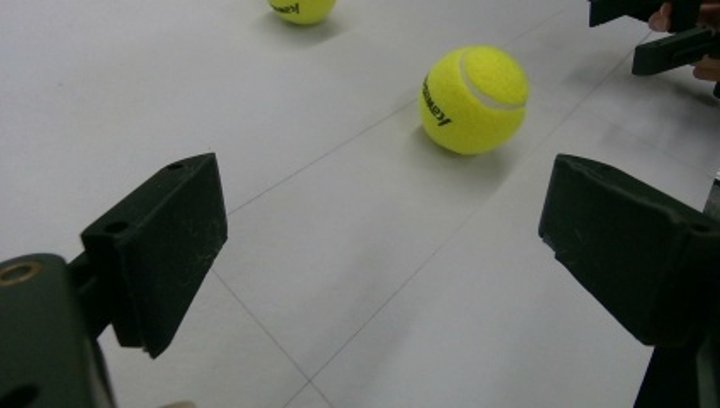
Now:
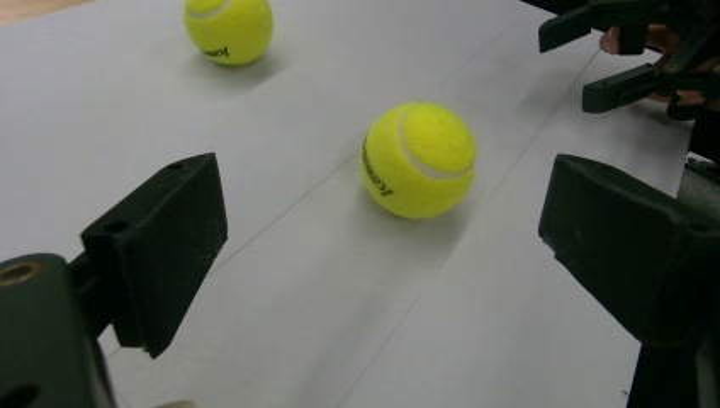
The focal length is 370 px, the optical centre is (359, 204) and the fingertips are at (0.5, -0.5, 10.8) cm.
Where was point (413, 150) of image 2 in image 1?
[473, 80]
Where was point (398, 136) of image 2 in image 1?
[459, 69]
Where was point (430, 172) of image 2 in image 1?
[487, 101]
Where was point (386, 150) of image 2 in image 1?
[447, 81]
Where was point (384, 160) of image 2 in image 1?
[445, 90]
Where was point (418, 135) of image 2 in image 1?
[478, 67]
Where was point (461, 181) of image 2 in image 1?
[514, 114]
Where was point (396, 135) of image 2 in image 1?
[457, 68]
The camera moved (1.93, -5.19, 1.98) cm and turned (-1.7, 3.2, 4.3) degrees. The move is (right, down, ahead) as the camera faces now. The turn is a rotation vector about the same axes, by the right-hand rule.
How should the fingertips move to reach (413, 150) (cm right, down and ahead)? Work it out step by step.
Match in image 1: (473, 80)
Lens distortion: small
Corrected for the turn = (473, 80) rotated by (1.7, -3.2, -4.3) degrees = (442, 62)
Parallax in y = 62 − 150 = -88 px
Pixels from centre = 62 − 204 = -142 px
Depth = (focal length × move down − pixels from centre × move ahead) / parallax = (370 × (-5.19) − (-142) × 1.98) / (-88) = (-1920.3 − (-281.16)) / (-88) = -1639.14 / (-88) = 18.6 cm
Right of the camera = (x − centre x) × depth / focal length = (413 − 359) × 18.6 / 370 = 2.7 cm
Down from the camera = (y − centre y) × depth / focal length = (150 − 204) × 18.6 / 370 = -2.7 cm
From the fingertips = (right, down, depth) − fingertips = (2.7, -2.7, 18.6) − (0.5, -0.5, 10.8) = (2.2, -2.2, 7.8) cm
Would the fingertips close on that exact spot? no
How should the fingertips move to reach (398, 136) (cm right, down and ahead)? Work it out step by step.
Match in image 1: (459, 69)
Lens distortion: small
Corrected for the turn = (459, 69) rotated by (1.7, -3.2, -4.3) degrees = (427, 52)
Parallax in y = 52 − 136 = -84 px
Pixels from centre = 52 − 204 = -152 px
Depth = (focal length × move down − pixels from centre × move ahead) / parallax = (370 × (-5.19) − (-152) × 1.98) / (-84) = (-1920.3 − (-300.96)) / (-84) = -1619.34 / (-84) = 19.3 cm
Right of the camera = (x − centre x) × depth / focal length = (398 − 359) × 19.3 / 370 = 2.0 cm
Down from the camera = (y − centre y) × depth / focal length = (136 − 204) × 19.3 / 370 = -3.5 cm
From the fingertips = (right, down, depth) − fingertips = (2.0, -3.5, 19.3) − (0.5, -0.5, 10.8) = (1.5, -3.0, 8.5) cm
Would the fingertips close on that exact spot? no
